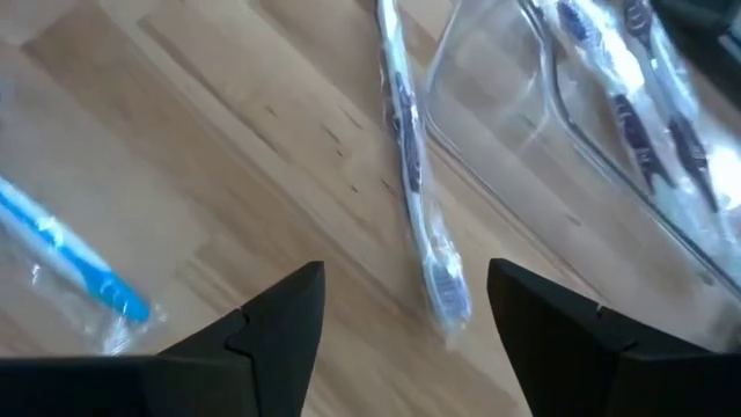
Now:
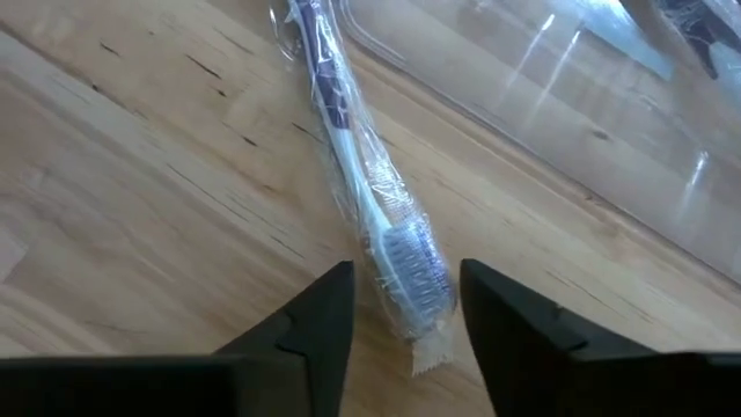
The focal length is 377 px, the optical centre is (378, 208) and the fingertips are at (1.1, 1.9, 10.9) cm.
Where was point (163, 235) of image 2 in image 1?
[292, 242]
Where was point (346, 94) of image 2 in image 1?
[422, 171]
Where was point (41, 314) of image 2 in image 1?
[214, 279]
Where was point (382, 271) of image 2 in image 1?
[430, 290]
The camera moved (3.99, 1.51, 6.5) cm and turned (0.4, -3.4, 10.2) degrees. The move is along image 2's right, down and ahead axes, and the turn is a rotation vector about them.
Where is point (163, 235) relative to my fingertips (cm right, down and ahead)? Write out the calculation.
Same point in image 1: (292, 242)
Lens distortion: small
With the camera's turn undone = (292, 242) rotated by (-0.4, 3.4, -10.2) degrees = (323, 257)
Disparity in x = 323 − 163 = 160 px
Pixels from centre = 323 − 378 = -55 px
Depth = (focal length × move right − pixels from centre × move ahead) ÷ disparity = (377 × 3.99 − (-55) × 6.5) ÷ 160 = (1504.23 − (-357.5)) ÷ 160 = 1861.73 ÷ 160 = 11.6 cm
Right of the camera = (x − centre x) × depth ÷ focal length = (163 − 378) × 11.6 ÷ 377 = -6.6 cm
Down from the camera = (y − centre y) × depth ÷ focal length = (235 − 208) × 11.6 ÷ 377 = 0.8 cm
Offset = (right, down, depth) − fingertips = (-6.6, 0.8, 11.6) − (1.1, 1.9, 10.9) = (-7.7, -1.1, 0.7) cm
Between the fingers? no
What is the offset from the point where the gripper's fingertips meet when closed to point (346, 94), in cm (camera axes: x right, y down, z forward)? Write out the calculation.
Same point in image 1: (422, 171)
Lens distortion: small
With the camera's turn undone = (422, 171) rotated by (-0.4, 3.4, -10.2) degrees = (438, 164)
Disparity in x = 438 − 346 = 92 px
Pixels from centre = 438 − 378 = 60 px
Depth = (focal length × move right − pixels from centre × move ahead) ÷ disparity = (377 × 3.99 − 60 × 6.5) ÷ 92 = (1504.23 − 390) ÷ 92 = 1114.23 ÷ 92 = 12.1 cm
Right of the camera = (x − centre x) × depth ÷ focal length = (346 − 378) × 12.1 ÷ 377 = -1.0 cm
Down from the camera = (y − centre y) × depth ÷ focal length = (94 − 208) × 12.1 ÷ 377 = -3.7 cm
Offset = (right, down, depth) − fingertips = (-1.0, -3.7, 12.1) − (1.1, 1.9, 10.9) = (-2.1, -5.6, 1.2) cm
Between the fingers? no
